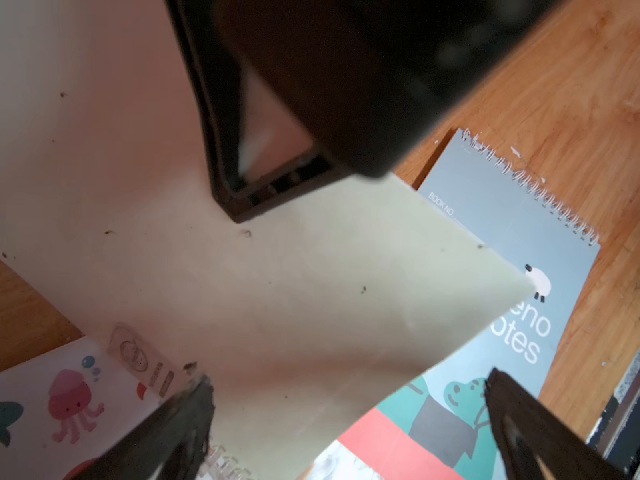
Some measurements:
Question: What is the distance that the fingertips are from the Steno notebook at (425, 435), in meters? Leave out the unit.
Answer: 0.131

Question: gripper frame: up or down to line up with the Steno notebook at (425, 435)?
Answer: down

